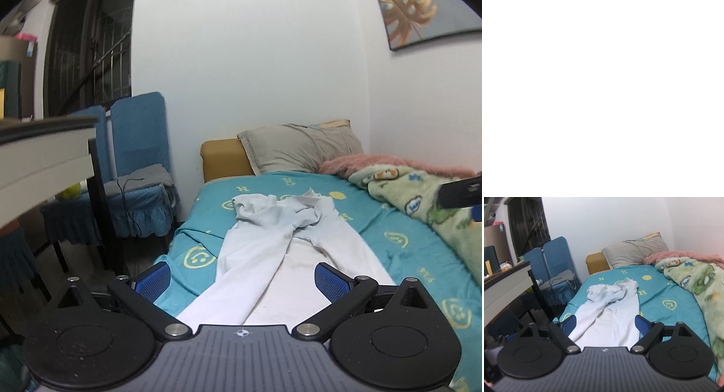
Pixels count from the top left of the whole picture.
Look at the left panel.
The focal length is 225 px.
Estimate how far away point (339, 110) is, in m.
1.220
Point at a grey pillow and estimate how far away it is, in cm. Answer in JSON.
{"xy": [301, 148], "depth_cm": 107.5}
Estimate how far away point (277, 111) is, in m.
1.210
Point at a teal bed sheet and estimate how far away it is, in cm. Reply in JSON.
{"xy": [400, 223], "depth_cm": 56.4}
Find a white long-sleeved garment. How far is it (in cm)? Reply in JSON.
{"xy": [271, 253], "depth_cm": 42.4}
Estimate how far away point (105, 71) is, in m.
1.109
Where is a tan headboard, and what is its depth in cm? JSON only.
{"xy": [226, 159], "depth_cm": 114.9}
